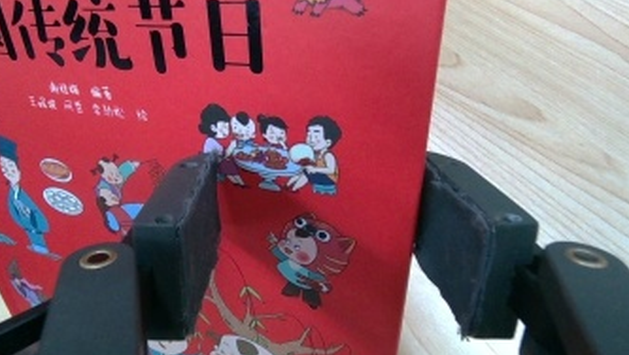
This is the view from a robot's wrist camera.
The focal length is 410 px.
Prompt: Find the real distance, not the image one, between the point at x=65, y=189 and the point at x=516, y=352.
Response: 17.1 centimetres

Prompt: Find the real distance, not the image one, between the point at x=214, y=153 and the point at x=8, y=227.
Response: 11.4 centimetres

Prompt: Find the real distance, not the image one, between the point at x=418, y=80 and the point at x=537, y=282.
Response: 3.8 centimetres

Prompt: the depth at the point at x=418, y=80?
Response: 7.3 centimetres

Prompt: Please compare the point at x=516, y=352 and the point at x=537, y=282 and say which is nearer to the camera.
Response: the point at x=537, y=282

